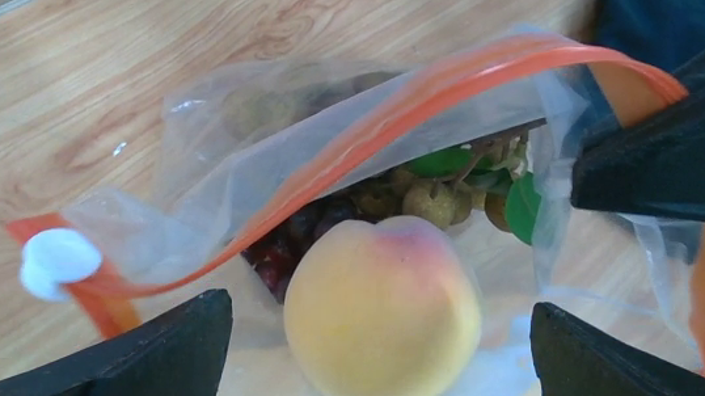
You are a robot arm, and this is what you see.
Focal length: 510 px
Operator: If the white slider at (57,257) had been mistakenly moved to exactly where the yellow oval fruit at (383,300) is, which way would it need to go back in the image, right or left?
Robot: left
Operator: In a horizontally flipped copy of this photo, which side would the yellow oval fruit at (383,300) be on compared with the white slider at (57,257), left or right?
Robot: left
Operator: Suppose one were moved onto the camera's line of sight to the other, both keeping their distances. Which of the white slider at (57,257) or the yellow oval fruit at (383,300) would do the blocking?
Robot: the white slider
